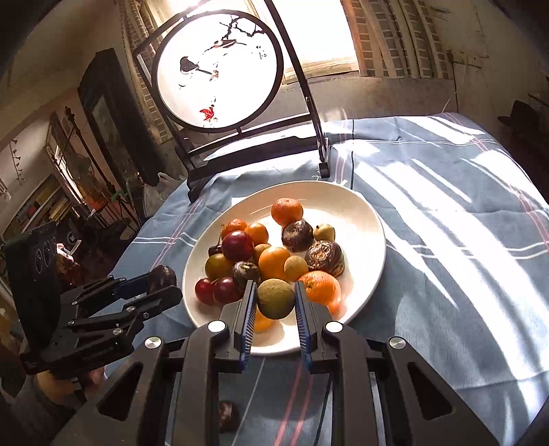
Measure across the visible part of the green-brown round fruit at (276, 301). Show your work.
Physical size ≈ 2.4 cm
Edge pixels: (276, 278), (276, 319)
Size in pixels = 319 - 278 = 41 px
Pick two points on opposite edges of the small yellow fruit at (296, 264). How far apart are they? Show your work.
Physical size ≈ 2.4 cm
Edge pixels: (285, 274), (304, 259)
Size in pixels = sqrt((304 - 285)^2 + (274 - 259)^2) = 24 px
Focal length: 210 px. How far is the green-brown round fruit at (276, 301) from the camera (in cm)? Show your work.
Depth = focal length * physical size / size in pixels = 210 * 2.4 / 41 = 12.3 cm
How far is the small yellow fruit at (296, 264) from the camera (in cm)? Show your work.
Depth = focal length * physical size / size in pixels = 210 * 2.4 / 24 = 21.0 cm
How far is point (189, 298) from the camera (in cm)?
23.8
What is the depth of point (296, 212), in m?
0.283
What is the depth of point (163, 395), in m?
0.049
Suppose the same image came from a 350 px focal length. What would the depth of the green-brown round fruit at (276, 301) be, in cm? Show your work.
Depth = focal length * physical size / size in pixels = 350 * 2.4 / 41 = 20.5 cm
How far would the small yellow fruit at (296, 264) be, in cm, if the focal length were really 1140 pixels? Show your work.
Depth = focal length * physical size / size in pixels = 1140 * 2.4 / 24 = 114.0 cm
